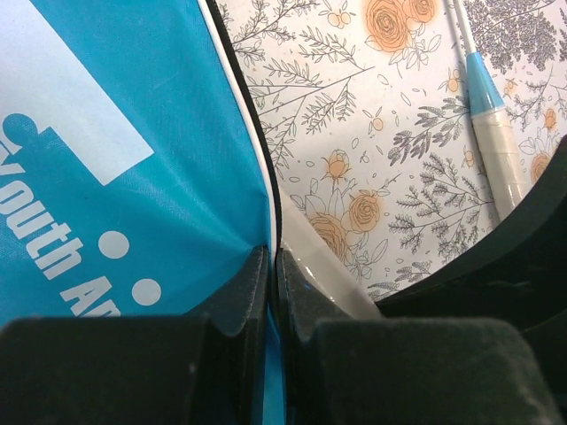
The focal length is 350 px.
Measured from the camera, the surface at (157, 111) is 0.145 m away.
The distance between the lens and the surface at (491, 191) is 0.302 m.
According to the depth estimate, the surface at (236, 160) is 0.141 m from the camera.
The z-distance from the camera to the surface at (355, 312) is 0.165 m.
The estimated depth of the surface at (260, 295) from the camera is 0.098 m.
